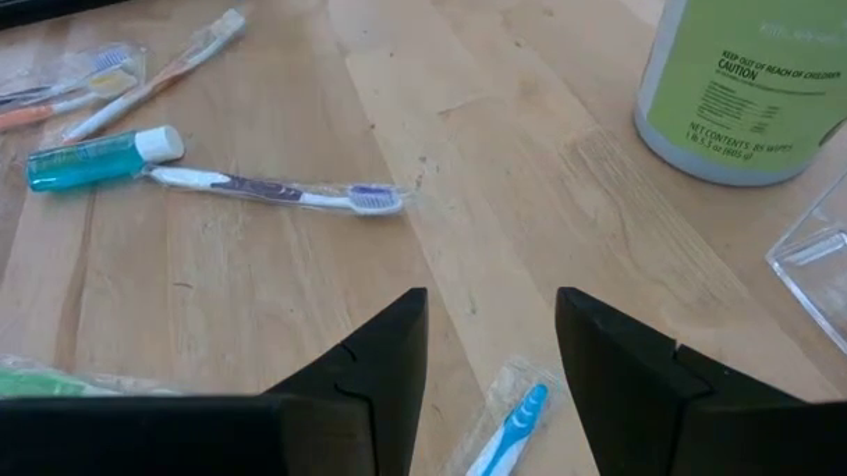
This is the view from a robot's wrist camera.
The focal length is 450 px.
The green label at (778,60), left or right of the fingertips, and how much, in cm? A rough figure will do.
13 centimeters right

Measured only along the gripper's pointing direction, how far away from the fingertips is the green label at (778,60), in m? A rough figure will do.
0.11 meters

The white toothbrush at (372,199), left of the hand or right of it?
left

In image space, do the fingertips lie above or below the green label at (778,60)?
below

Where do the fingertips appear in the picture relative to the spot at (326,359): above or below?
above

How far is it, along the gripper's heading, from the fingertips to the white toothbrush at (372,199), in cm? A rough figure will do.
15 centimeters

